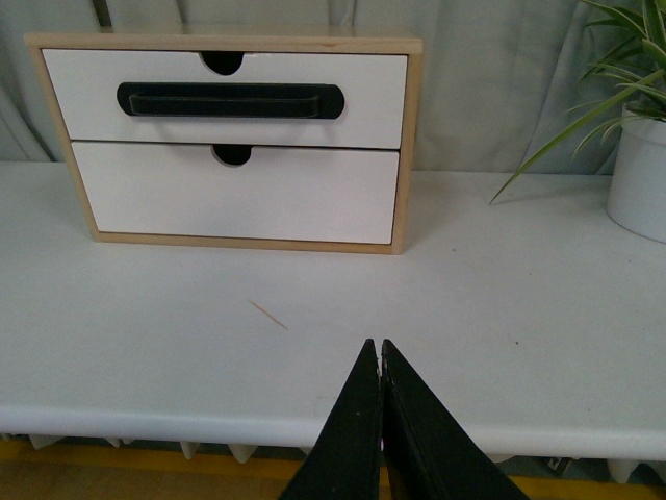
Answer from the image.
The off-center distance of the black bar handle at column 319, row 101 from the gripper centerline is 2 cm left.
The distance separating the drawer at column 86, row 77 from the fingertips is 40 cm.
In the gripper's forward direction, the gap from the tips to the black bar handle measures 30 cm.
